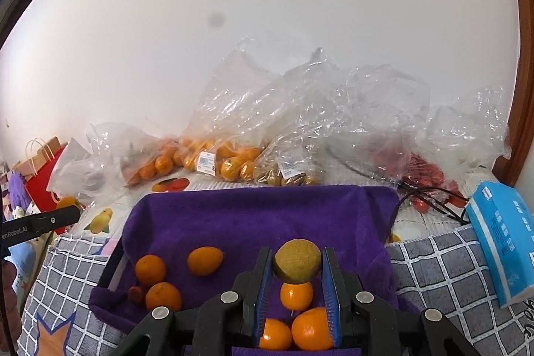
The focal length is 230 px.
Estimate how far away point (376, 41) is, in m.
0.305
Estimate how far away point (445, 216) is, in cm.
27.5
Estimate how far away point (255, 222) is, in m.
0.295
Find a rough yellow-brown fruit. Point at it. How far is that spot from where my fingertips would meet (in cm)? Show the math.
Where the fingertips would meet: at (299, 258), depth ≈ 12.9 cm
Rough yellow-brown fruit: at (297, 260), depth ≈ 10.8 cm
Forward = object depth - fingertip depth = 10.8 - 12.9 = -2.1 cm
Right of the fingertips ≈ -0.1 cm
Down from the fingertips ≈ -0.5 cm
Straight-line distance = √(forward² + right² + down²) = √((-2.1)² + (-0.1)² + (-0.5)²) = 2.2 cm
